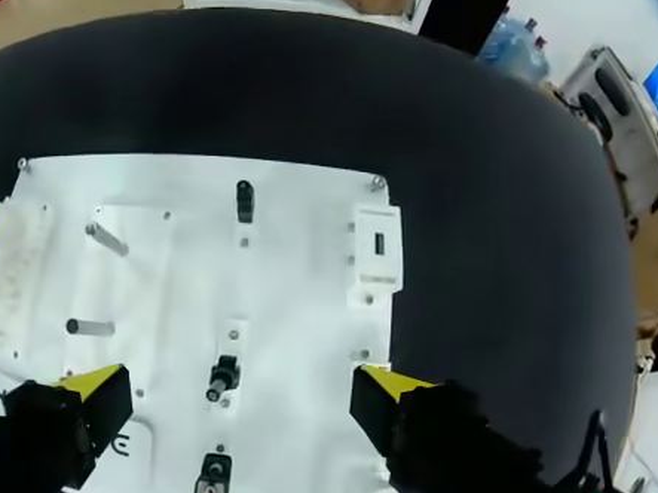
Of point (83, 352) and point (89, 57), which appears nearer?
point (83, 352)

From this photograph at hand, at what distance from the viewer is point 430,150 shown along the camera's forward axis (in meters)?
0.24

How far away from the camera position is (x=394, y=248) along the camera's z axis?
0.17 m

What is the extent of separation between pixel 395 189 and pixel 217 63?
7.20 inches

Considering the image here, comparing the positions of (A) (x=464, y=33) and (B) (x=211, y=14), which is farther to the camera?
(A) (x=464, y=33)

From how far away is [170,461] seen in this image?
0.427ft

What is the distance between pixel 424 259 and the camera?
20.5cm

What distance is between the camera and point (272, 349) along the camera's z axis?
0.533 ft

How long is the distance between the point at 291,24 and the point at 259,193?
21.0 cm

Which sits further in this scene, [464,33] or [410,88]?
[464,33]

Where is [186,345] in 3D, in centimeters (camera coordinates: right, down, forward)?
(-7.6, 5.5, 15.3)

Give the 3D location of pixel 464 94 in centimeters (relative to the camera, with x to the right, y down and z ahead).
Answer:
(14.7, -15.3, 27.5)

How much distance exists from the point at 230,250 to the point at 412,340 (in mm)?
124

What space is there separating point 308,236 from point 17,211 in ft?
0.66

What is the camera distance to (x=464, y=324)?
0.20 meters

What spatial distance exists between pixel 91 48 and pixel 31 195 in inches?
7.47

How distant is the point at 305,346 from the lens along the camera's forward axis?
0.17m

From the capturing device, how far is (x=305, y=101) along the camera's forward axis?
0.23m

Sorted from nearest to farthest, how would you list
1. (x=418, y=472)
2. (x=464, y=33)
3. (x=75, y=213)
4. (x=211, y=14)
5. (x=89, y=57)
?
(x=418, y=472)
(x=75, y=213)
(x=89, y=57)
(x=211, y=14)
(x=464, y=33)

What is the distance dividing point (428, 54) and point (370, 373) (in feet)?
1.08

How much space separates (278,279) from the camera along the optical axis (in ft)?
0.57

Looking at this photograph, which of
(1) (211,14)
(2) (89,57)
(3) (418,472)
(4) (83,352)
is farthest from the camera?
(1) (211,14)

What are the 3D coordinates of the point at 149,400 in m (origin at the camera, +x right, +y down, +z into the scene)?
(-0.096, 0.087, 0.138)
